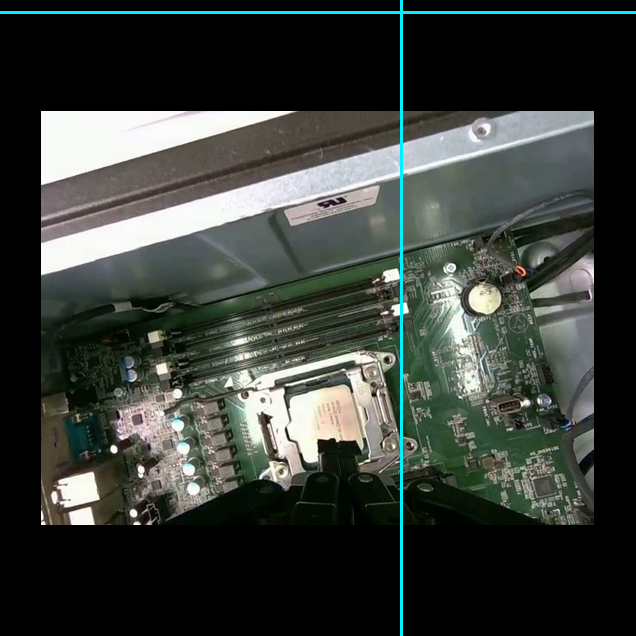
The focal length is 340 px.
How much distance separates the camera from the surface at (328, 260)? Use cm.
19.3 cm.
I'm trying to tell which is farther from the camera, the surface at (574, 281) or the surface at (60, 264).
The surface at (574, 281).
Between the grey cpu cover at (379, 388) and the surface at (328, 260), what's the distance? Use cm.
8.4 cm.
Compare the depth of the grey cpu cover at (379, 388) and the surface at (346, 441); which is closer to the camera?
The surface at (346, 441).
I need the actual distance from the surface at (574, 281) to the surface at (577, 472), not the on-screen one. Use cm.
12.1 cm.
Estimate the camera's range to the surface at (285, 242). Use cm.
13.7 cm.
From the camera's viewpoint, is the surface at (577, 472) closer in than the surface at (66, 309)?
No.
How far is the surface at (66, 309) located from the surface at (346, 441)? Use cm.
14.5 cm.
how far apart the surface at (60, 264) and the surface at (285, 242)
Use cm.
7.9 cm.
